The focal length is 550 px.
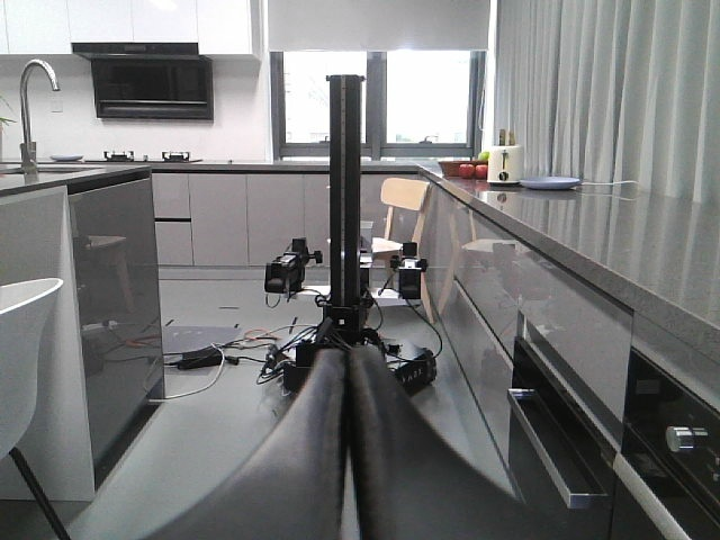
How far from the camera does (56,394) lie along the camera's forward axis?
158.3 cm

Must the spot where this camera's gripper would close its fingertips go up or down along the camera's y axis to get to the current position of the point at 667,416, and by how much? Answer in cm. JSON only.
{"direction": "down", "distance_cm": 19.8}

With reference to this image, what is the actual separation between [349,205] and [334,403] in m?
2.02

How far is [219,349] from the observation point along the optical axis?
273.6 cm

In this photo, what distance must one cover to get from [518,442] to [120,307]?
4.214ft

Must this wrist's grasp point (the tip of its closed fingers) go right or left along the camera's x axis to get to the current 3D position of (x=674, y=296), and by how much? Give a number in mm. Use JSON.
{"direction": "right", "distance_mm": 433}

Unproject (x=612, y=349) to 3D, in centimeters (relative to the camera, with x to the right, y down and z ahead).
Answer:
(42.8, 16.7, 90.5)

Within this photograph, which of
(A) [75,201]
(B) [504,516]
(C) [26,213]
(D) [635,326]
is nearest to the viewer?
(B) [504,516]

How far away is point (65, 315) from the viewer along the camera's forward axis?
153.2 cm

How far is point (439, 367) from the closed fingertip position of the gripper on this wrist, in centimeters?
254.4

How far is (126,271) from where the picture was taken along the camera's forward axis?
6.174ft

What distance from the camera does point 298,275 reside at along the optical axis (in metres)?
2.42

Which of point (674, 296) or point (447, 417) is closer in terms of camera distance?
point (674, 296)

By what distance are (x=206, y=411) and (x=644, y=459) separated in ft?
5.55

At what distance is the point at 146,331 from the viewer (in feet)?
6.82

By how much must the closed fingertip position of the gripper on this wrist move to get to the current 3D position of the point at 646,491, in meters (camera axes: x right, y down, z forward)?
(0.413, 0.309, 0.655)

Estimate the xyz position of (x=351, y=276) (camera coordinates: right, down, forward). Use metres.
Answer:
(0.021, 0.120, 2.170)

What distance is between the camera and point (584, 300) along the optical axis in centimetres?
101.2

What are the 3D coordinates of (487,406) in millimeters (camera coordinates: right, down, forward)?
(467, 532, 1850)

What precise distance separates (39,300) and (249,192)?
10.394ft

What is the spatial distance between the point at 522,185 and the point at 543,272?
1.07 m

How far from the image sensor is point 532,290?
1318 millimetres

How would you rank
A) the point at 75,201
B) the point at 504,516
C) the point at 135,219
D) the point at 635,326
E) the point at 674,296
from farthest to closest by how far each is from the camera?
1. the point at 135,219
2. the point at 75,201
3. the point at 635,326
4. the point at 674,296
5. the point at 504,516

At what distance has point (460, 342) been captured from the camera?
2.32 meters

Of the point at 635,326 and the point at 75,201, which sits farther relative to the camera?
the point at 75,201

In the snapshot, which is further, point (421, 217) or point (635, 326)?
point (421, 217)

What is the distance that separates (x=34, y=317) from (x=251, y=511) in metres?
1.06
